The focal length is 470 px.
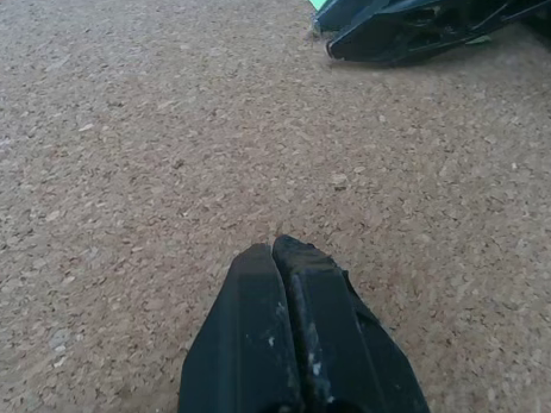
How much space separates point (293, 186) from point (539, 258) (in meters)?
0.059

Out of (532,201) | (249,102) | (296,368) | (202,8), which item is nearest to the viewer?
(296,368)

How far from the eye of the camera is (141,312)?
9.7cm

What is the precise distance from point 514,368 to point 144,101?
12.1 centimetres

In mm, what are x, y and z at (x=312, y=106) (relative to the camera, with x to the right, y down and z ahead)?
(11, -30, 145)

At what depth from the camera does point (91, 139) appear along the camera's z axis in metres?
0.133

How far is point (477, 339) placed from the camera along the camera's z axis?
9.5 centimetres

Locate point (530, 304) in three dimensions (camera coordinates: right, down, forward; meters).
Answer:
(0.053, 0.020, 0.101)

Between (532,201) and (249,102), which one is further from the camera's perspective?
(249,102)

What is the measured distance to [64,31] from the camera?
17.7 centimetres

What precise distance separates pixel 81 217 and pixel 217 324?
5.9 cm

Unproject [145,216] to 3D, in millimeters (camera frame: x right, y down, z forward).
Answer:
(-32, 2, 114)

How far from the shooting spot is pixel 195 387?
64 mm

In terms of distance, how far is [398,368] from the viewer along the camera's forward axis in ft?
0.222

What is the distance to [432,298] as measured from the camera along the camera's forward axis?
0.101m

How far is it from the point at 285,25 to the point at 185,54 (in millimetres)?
41

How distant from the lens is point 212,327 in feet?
0.239

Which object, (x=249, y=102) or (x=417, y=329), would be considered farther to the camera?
(x=249, y=102)

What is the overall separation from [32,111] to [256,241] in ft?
0.287

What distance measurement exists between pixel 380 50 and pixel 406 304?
0.091 metres

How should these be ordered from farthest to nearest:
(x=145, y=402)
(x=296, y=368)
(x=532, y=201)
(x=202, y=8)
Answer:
(x=202, y=8) > (x=532, y=201) > (x=145, y=402) > (x=296, y=368)

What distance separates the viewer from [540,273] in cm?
10.7
